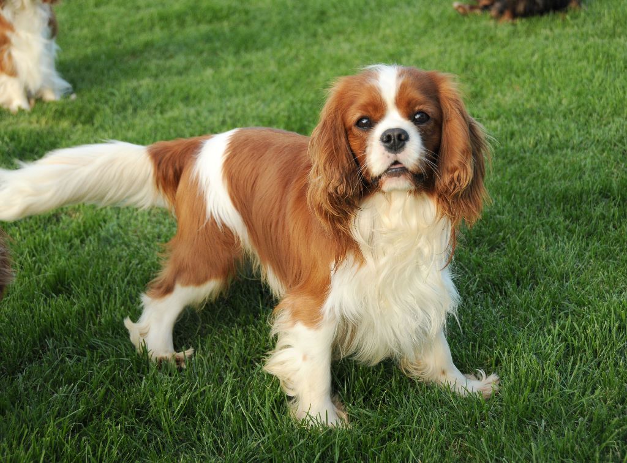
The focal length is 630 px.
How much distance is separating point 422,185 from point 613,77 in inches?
137

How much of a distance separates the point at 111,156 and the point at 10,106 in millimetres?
3946

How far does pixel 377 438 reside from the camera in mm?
2361

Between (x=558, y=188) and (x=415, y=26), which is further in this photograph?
(x=415, y=26)

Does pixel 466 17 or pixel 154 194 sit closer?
pixel 154 194

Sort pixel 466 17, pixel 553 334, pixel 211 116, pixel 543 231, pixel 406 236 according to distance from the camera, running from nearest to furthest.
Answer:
pixel 406 236, pixel 553 334, pixel 543 231, pixel 211 116, pixel 466 17

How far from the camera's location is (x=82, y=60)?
7.47m

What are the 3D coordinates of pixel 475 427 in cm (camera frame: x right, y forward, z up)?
(61, 239, -74)

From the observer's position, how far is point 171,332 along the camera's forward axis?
3.01 metres

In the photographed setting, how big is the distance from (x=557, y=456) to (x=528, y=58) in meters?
4.25

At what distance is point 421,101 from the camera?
2.21m

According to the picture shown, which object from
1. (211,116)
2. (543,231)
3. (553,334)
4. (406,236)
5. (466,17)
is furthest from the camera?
(466,17)

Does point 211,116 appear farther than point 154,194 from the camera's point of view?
Yes

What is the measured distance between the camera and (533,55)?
568cm

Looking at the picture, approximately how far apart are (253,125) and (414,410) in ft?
10.8

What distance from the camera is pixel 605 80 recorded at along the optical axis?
195 inches

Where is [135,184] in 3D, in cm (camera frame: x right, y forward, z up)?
(-84, 298, 22)

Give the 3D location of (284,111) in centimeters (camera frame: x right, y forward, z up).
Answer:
(-25, 540, 102)

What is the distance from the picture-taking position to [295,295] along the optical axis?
2635mm

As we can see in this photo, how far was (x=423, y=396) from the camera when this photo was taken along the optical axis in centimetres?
260

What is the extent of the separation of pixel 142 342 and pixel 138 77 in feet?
15.2

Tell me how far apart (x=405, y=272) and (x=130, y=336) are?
1.40 meters

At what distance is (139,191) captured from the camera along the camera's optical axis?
302cm
